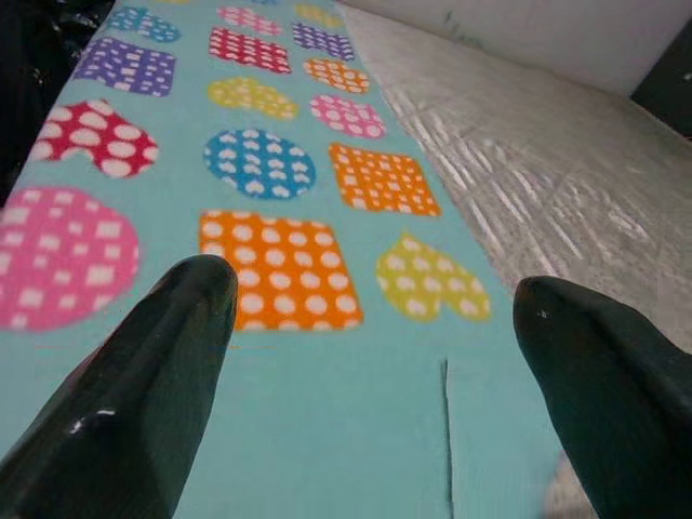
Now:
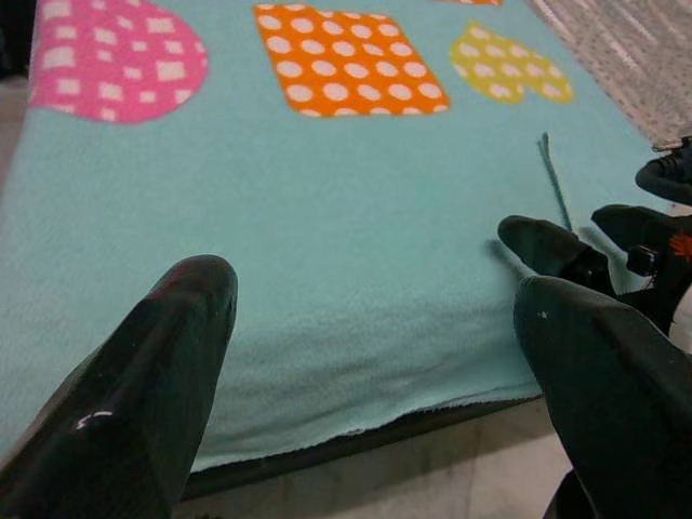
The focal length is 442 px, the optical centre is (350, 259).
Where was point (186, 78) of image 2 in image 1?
[112, 283]
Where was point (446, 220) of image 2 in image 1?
[321, 454]
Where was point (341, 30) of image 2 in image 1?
[278, 238]
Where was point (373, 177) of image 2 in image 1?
[260, 401]
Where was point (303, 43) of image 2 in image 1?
[237, 251]
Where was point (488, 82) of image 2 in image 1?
[406, 297]
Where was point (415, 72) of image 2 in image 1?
[337, 284]
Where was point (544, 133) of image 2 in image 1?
[445, 359]
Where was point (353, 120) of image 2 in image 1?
[259, 334]
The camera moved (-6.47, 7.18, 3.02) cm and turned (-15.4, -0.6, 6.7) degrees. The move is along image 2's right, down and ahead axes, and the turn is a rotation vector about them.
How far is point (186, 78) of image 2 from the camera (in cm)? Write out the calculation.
Same point in image 1: (112, 283)
Lens distortion: small
Without the rotation = (112, 283) rotated by (15.4, 0.6, -6.7) degrees = (112, 191)
Parallax in y = 191 - 78 = 113 px
Pixels from centre = 191 - 259 = -68 px
Depth = (focal length * move down - pixels from centre * move ahead) / parallax = (442 * 7.18 - (-68) * 3.02) / 113 = (3173.56 - (-205.36)) / 113 = 3378.92 / 113 = 29.9 cm
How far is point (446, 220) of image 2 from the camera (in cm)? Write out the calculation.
Same point in image 1: (321, 454)
Lens distortion: small
Without the rotation = (321, 454) rotated by (15.4, 0.6, -6.7) degrees = (342, 326)
Parallax in y = 326 - 220 = 106 px
Pixels from centre = 326 - 259 = 67 px
Depth = (focal length * move down - pixels from centre * move ahead) / parallax = (442 * 7.18 - 67 * 3.02) / 106 = (3173.56 - 202.34) / 106 = 2971.22 / 106 = 28.0 cm
